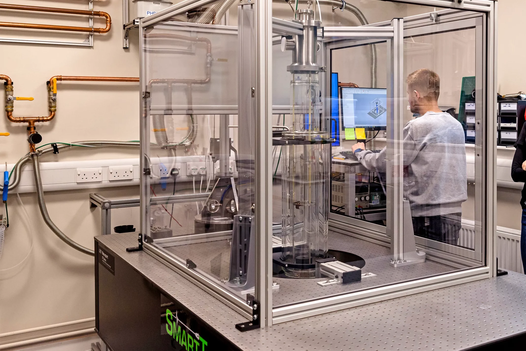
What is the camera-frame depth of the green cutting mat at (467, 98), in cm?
161.0
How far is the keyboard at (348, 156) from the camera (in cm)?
156.7
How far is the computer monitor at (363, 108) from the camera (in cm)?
154.6
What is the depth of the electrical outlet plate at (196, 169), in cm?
160.5
